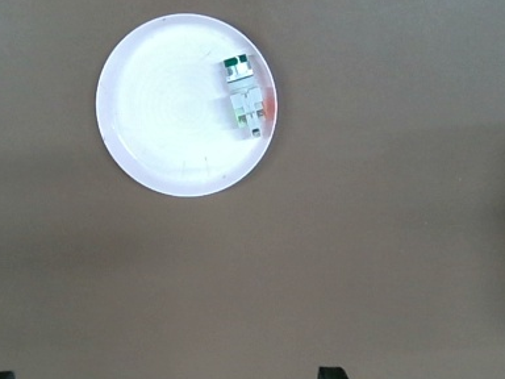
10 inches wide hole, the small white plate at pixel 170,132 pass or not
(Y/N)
Y

